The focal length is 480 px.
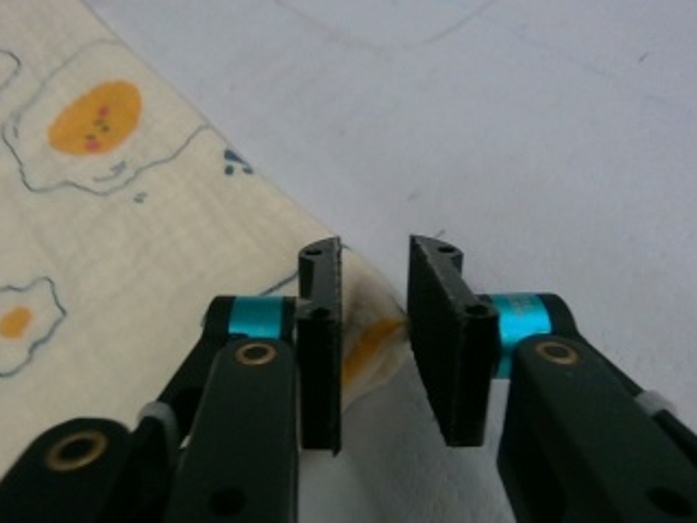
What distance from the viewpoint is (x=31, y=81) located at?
0.191m

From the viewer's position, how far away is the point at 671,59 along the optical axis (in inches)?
5.63

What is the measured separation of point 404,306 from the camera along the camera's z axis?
3.85 inches

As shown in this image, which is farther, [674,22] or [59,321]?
[674,22]

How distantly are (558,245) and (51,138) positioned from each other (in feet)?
0.575

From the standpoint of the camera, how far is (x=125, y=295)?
13.0 cm

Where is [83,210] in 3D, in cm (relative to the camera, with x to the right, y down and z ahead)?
(-8.6, -1.7, 14.9)

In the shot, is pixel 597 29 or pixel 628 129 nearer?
pixel 628 129

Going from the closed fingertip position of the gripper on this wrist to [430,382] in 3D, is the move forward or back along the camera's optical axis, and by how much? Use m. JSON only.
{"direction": "back", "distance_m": 0.027}

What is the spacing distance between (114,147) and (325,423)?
13.4cm

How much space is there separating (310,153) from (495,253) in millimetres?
64

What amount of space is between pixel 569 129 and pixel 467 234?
0.045 meters

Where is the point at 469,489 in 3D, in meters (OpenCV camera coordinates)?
(0.024, 0.045, 0.095)

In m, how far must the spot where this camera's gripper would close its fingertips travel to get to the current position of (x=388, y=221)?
0.025

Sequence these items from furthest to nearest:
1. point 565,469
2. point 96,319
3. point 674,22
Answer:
point 674,22 → point 96,319 → point 565,469

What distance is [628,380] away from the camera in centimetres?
6.8

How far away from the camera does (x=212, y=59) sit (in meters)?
0.178

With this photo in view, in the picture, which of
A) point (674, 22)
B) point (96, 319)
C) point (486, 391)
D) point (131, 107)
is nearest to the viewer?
point (486, 391)

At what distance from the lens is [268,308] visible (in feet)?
0.265

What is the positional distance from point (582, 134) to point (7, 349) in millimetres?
172

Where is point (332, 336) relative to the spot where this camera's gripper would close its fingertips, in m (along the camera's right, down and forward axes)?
(-0.006, 0.005, -0.041)

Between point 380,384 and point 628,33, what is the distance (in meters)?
0.138

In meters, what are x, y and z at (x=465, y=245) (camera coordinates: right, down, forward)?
(0.030, -0.004, 0.123)

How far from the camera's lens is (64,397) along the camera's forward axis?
11.7 centimetres

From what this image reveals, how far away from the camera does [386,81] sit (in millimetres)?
157

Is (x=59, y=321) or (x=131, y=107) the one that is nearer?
(x=59, y=321)

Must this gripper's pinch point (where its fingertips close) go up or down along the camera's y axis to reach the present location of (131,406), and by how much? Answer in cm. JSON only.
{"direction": "down", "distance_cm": 2.7}
